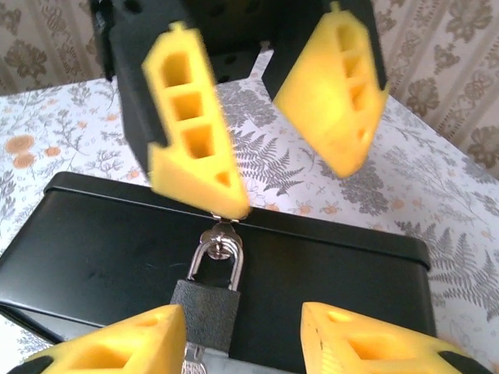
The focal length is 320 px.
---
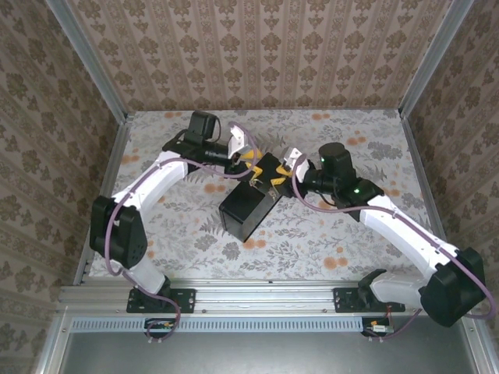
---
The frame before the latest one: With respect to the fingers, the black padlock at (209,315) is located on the left.
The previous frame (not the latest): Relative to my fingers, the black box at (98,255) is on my left.
